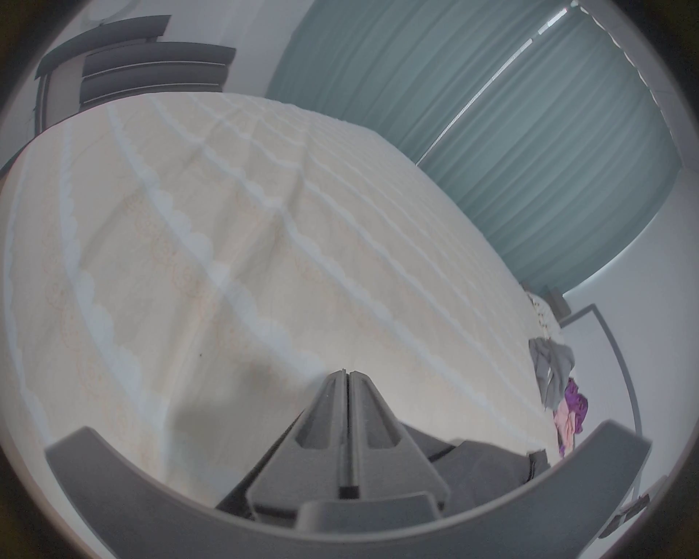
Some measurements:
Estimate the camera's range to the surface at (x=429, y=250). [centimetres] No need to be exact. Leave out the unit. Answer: 31
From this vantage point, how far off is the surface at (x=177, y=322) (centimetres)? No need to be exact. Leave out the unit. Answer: 8
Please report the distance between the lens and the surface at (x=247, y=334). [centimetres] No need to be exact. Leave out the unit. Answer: 10
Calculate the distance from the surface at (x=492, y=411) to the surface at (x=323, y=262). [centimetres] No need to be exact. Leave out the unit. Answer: 28
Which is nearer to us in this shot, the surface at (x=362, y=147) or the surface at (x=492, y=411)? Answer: surface at (x=492, y=411)
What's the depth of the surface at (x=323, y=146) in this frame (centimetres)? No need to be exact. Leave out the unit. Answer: 33
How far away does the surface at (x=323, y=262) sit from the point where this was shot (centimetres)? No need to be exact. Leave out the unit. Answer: 16
